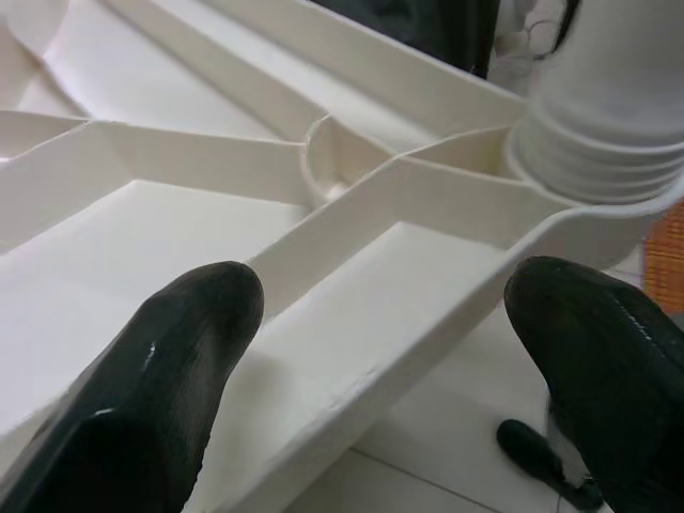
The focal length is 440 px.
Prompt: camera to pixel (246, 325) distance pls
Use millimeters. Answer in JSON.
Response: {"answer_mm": 90}

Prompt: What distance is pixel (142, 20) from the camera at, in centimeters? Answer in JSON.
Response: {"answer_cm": 26.1}

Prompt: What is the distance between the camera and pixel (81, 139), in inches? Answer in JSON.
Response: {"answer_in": 7.2}

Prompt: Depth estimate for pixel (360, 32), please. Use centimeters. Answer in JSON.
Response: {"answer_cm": 21.8}

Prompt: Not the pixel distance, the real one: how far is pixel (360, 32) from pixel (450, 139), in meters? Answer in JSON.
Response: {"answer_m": 0.097}

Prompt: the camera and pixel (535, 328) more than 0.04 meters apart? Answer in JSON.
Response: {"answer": true}

